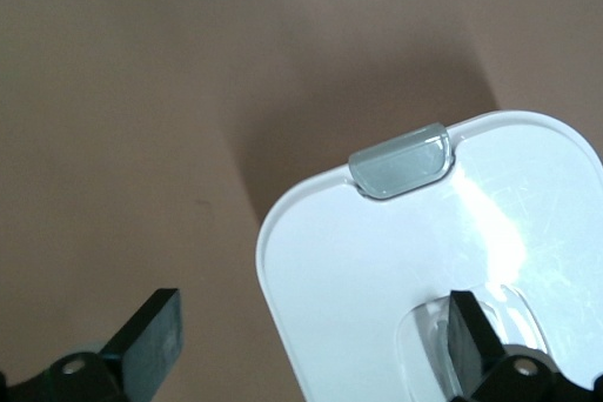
From the hand's current position, the lid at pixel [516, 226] is to the right.
The remaining forward travel before the fingers are even with the lid is 12.4 centimetres.
